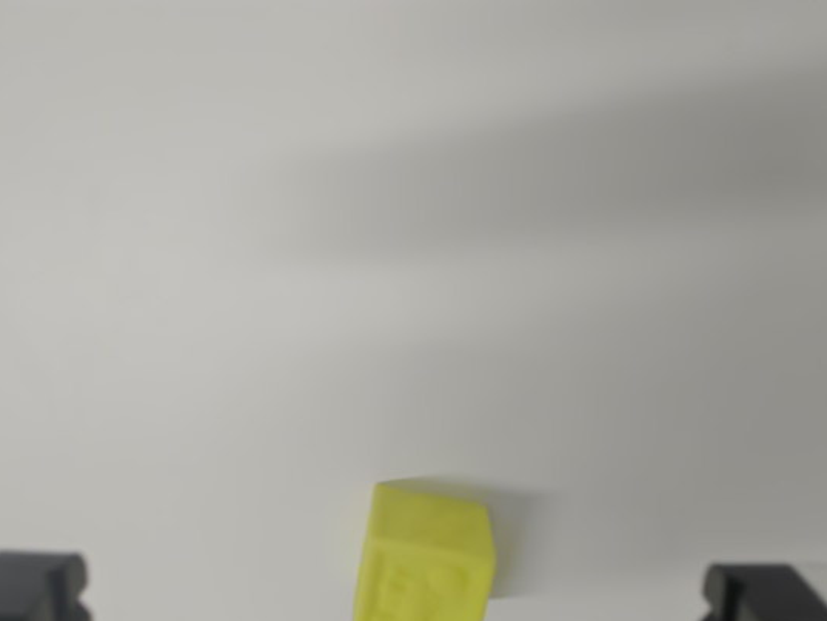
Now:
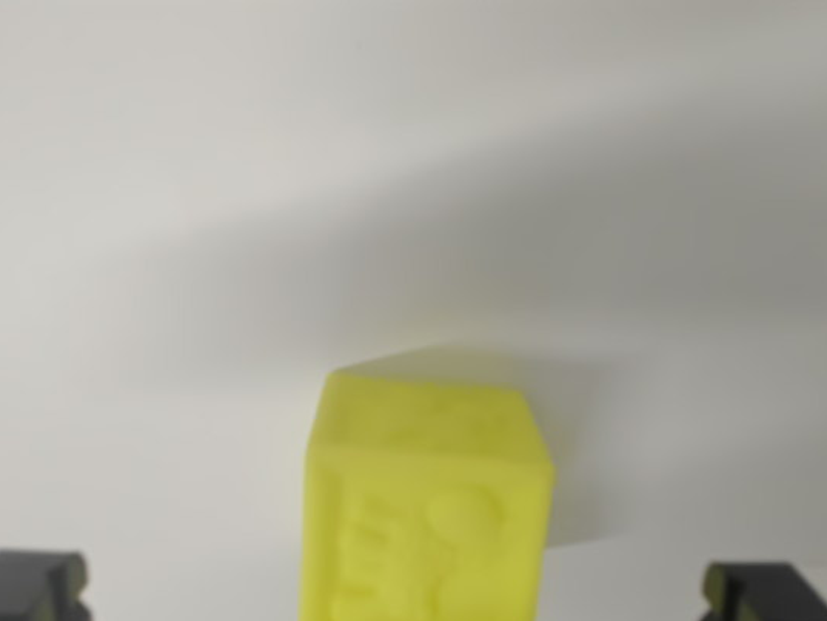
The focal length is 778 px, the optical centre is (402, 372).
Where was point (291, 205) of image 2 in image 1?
[365, 390]
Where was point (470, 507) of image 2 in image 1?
[450, 576]
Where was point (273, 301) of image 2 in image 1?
[347, 441]
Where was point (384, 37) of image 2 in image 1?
[426, 309]
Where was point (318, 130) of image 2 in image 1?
[384, 352]
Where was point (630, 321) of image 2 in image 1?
[551, 472]
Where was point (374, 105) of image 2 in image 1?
[417, 343]
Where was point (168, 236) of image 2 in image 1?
[293, 400]
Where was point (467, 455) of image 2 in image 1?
[451, 548]
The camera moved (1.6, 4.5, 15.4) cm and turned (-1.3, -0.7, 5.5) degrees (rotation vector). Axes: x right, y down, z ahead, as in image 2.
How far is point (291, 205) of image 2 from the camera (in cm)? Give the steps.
Match in image 1: (365, 390)
Lens distortion: small
With the camera's turn undone = (365, 390) rotated by (1.3, 0.7, -5.5) degrees = (376, 375)
Parallax in y = 375 - 205 = 170 px
Pixels from centre = 375 - 372 = 3 px
Depth = (focal length * move down - pixels from centre * move ahead) / parallax = (778 * 4.5 - 3 * 15.4) / 170 = (3501 - 46.2) / 170 = 3454.8 / 170 = 20.3 cm
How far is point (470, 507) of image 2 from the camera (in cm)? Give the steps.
Match in image 1: (450, 576)
Lens distortion: small
With the camera's turn undone = (450, 576) rotated by (1.3, 0.7, -5.5) degrees = (478, 552)
Parallax in y = 552 - 507 = 45 px
Pixels from centre = 552 - 372 = 180 px
Depth = (focal length * move down - pixels from centre * move ahead) / parallax = (778 * 4.5 - 180 * 15.4) / 45 = (3501 - 2772) / 45 = 729 / 45 = 16.2 cm
